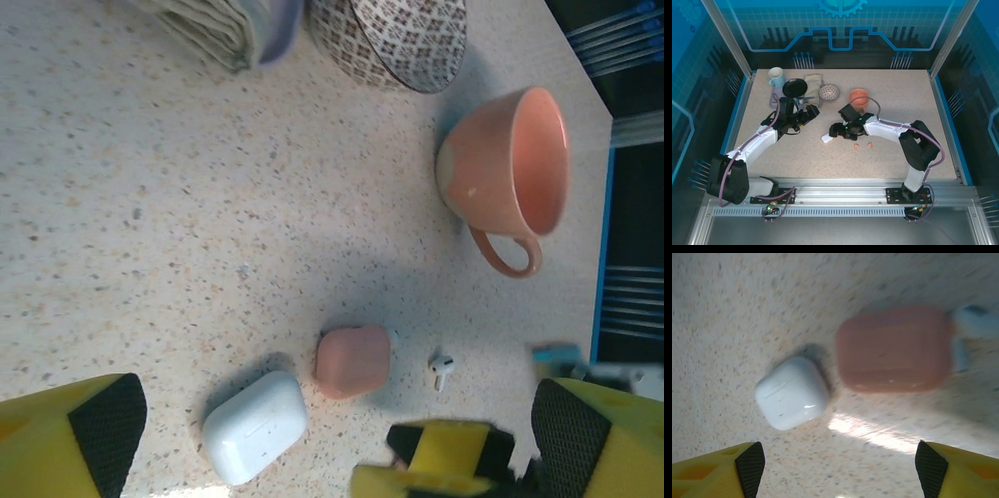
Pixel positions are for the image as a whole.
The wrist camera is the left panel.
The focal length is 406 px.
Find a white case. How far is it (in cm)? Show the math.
Position in the image: (254, 426)
Edges: (210, 460), (302, 395)
Span in the image = sqrt((302 - 210)**2 + (460 - 395)**2) = 113 px
Actual span ~ 5.8 cm
Depth = focal length * actual span / span in the image = 406 * 5.8 / 113 = 20.8 cm
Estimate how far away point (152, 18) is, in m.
0.19
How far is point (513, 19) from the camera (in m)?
0.45
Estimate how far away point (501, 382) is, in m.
0.44
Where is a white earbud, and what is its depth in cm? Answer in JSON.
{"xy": [441, 369], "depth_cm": 34.2}
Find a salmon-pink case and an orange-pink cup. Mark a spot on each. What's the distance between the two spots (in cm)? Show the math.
Salmon-pink case: at (353, 360), depth ~ 25.7 cm
Orange-pink cup: at (508, 166), depth ~ 27.7 cm
Gap across the image ~ 16.8 cm
Depth gap = 27.7 - 25.7 = 2.0 cm
Distance = sqrt(gap across the image**2 + depth gap**2) = sqrt(16.8**2 + 2.0**2) = 16.9 cm
